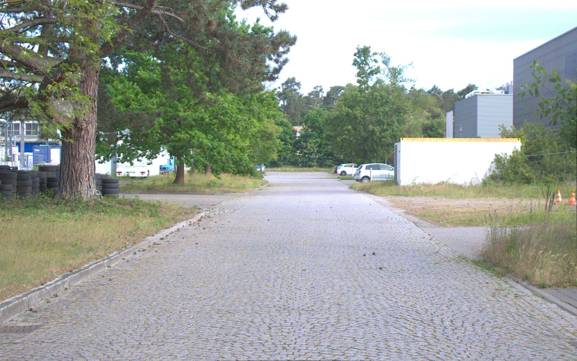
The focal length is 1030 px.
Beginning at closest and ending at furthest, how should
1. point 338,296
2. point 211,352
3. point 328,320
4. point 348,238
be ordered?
point 211,352 < point 328,320 < point 338,296 < point 348,238

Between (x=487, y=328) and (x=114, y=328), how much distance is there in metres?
3.72

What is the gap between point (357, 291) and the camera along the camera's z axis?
12818 mm

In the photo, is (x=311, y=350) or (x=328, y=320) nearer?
(x=311, y=350)

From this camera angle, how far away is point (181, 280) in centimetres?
1424

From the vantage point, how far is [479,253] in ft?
61.6

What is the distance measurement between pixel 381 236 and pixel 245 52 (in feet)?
33.6

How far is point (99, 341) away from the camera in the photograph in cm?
948

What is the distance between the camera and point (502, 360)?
8.55 metres

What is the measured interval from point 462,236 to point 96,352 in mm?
15108

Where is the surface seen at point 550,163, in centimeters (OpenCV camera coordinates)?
(1314, -67, 5131)

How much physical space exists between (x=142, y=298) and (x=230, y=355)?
13.0 feet

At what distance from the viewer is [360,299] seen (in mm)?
12136

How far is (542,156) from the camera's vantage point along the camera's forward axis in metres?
53.0

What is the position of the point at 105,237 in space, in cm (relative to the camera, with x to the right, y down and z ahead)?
(-321, 106, 1830)

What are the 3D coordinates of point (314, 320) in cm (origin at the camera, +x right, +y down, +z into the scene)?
(28, 146, 1052)

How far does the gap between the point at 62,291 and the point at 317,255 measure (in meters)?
6.12

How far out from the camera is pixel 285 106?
2149 inches

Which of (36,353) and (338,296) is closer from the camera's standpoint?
(36,353)

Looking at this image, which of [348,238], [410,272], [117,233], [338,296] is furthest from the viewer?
[348,238]

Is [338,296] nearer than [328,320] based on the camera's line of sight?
No

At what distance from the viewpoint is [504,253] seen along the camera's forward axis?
54.9 feet

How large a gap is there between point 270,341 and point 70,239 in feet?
26.3
